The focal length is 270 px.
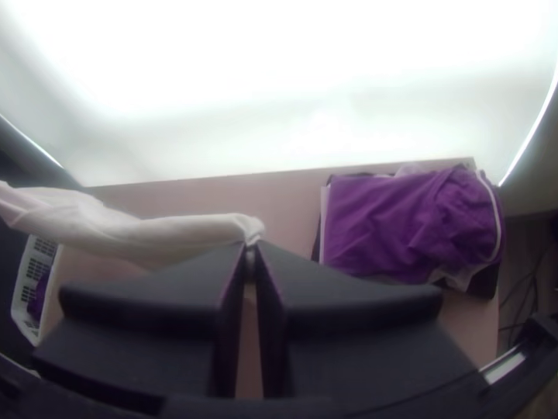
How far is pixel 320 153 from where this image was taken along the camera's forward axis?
0.69 meters

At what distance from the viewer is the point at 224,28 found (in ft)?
1.28

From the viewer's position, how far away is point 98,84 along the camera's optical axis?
0.51 metres

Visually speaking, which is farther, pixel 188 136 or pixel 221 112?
pixel 188 136

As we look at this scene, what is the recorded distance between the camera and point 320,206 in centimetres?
51.0

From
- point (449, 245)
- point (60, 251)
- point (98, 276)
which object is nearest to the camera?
point (449, 245)

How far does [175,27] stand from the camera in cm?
38.5

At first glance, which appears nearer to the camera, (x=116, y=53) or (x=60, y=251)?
(x=116, y=53)

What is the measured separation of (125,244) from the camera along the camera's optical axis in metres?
0.13

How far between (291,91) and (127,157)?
0.65 m

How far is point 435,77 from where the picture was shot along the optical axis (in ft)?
1.38

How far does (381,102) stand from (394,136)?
11.9cm

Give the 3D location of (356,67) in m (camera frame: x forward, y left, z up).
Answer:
(0.443, -0.155, 0.265)

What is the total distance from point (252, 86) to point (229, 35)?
130 millimetres

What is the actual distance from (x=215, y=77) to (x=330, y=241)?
39.9 cm

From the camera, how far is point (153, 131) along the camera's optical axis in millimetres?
678

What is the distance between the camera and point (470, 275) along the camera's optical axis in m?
0.32

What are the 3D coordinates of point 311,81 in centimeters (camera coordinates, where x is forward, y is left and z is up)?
(48.9, -6.9, 25.5)

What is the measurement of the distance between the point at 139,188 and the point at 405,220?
67.7 centimetres

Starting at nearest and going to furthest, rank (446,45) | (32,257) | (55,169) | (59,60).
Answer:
(446,45) < (59,60) < (32,257) < (55,169)

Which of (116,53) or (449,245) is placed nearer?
(449,245)

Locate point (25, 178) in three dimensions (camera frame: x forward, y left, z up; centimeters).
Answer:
(113.8, 163.9, 14.3)

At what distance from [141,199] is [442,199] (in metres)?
0.70
